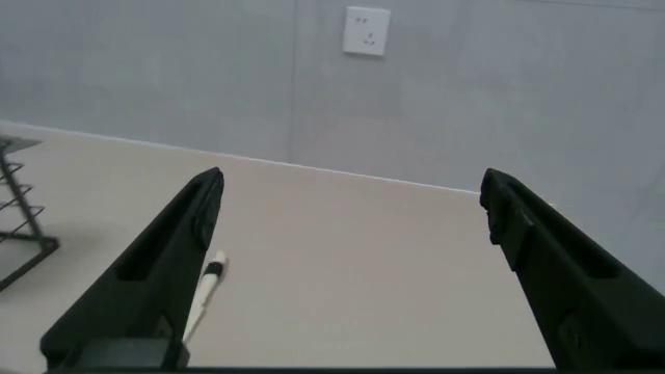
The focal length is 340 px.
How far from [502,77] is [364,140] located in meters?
0.30

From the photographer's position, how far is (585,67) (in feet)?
1.99

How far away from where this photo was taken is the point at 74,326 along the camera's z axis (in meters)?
0.06

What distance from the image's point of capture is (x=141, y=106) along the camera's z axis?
2.731ft

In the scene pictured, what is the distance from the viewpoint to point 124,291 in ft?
0.23

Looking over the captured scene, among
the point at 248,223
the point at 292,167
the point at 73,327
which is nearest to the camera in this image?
the point at 73,327

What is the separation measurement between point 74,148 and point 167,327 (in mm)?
887

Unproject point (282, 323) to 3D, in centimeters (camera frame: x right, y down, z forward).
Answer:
(-5.9, 16.8, 41.4)

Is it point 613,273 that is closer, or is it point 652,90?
point 613,273

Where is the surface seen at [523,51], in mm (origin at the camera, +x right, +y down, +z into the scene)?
(354, -249, 615)

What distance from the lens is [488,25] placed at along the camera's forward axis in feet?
1.99

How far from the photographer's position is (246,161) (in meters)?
0.76

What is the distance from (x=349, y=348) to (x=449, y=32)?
0.56 metres

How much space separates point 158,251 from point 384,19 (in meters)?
0.66

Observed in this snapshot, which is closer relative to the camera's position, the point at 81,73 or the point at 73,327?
the point at 73,327

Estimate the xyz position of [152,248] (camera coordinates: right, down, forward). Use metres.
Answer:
(-0.044, 0.015, 0.083)

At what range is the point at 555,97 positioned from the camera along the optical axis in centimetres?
64.0

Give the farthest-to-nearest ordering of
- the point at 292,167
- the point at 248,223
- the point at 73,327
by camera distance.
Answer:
1. the point at 292,167
2. the point at 248,223
3. the point at 73,327

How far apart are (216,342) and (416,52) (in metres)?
0.59

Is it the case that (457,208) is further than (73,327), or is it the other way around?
(457,208)

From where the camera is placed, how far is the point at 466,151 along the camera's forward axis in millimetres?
726

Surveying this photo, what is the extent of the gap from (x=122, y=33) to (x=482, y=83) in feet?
2.57

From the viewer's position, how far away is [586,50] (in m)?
0.59
